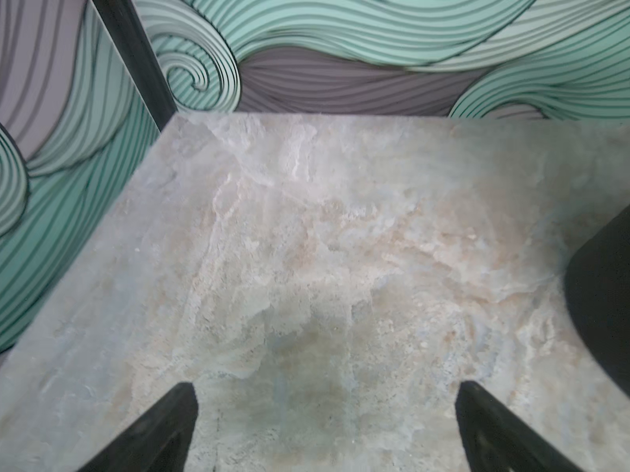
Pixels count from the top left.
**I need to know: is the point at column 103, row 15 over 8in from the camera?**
yes

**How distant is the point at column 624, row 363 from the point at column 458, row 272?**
about 4.6in

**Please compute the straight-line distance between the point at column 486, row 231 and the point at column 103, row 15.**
about 19.3in

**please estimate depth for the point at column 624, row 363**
about 6.8in

